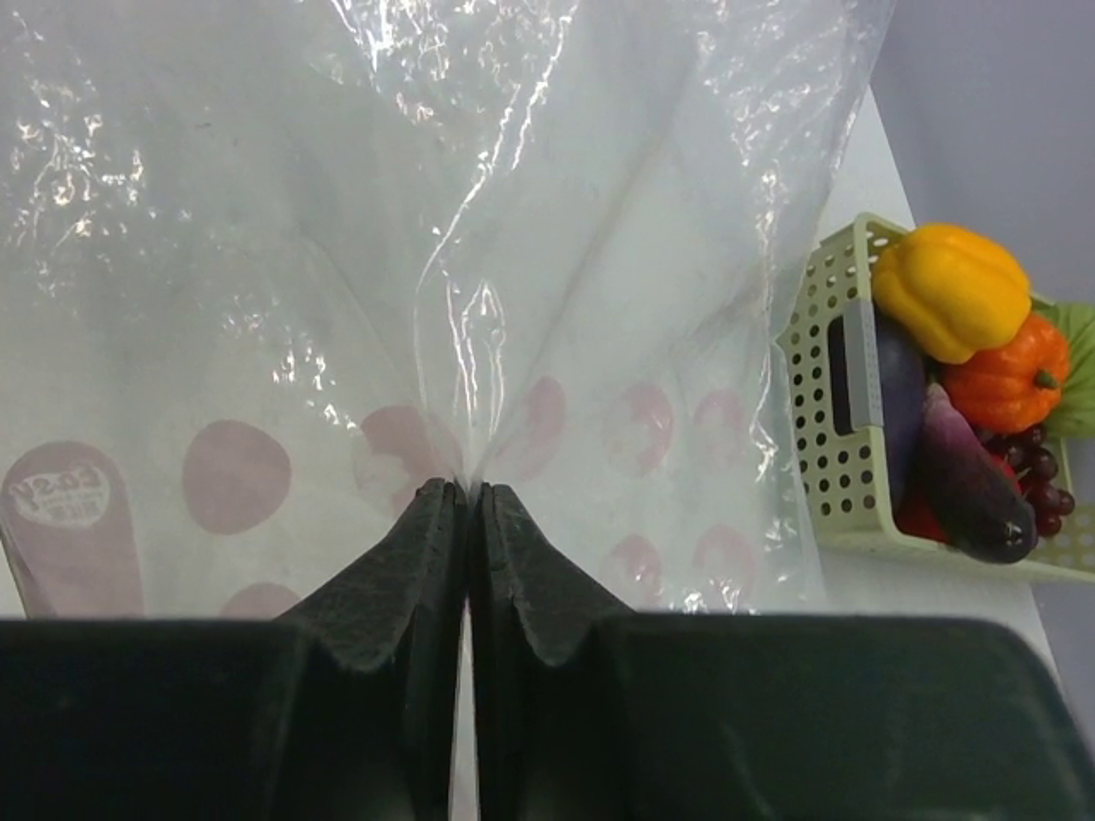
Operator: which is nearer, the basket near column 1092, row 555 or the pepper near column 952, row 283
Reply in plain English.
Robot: Of the pepper near column 952, row 283 and the basket near column 1092, row 555, the one nearer the lens is the pepper.
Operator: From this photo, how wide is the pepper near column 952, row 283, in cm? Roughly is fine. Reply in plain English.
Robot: To fit around the pepper near column 952, row 283, the fingers should spread 9 cm.
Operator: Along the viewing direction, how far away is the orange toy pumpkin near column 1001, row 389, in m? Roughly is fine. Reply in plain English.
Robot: The estimated depth of the orange toy pumpkin near column 1001, row 389 from the camera is 0.48 m.
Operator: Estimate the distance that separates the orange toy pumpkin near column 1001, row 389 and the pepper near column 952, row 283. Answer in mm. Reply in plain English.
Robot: The orange toy pumpkin near column 1001, row 389 and the pepper near column 952, row 283 sit about 90 mm from each other.
